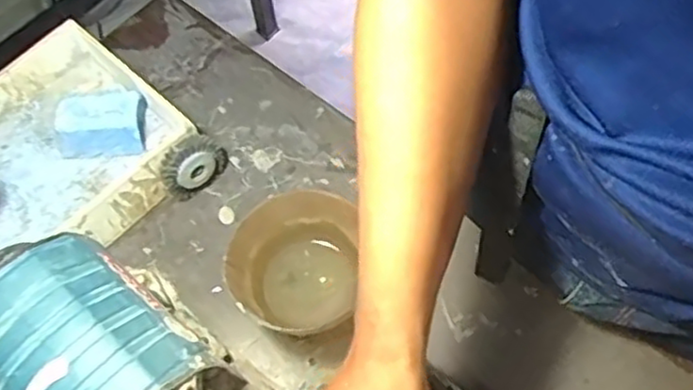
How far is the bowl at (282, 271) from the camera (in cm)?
60.6
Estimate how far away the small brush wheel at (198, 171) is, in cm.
67.0
